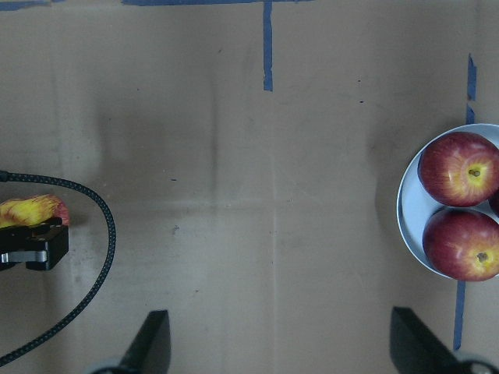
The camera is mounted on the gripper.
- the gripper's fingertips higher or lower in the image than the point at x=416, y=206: lower
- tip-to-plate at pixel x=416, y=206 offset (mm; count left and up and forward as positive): -182, 6, 269
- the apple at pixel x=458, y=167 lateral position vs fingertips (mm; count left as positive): -193
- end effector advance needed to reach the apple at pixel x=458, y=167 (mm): 207
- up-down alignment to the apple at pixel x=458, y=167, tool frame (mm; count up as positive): 54
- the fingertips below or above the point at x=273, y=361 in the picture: above
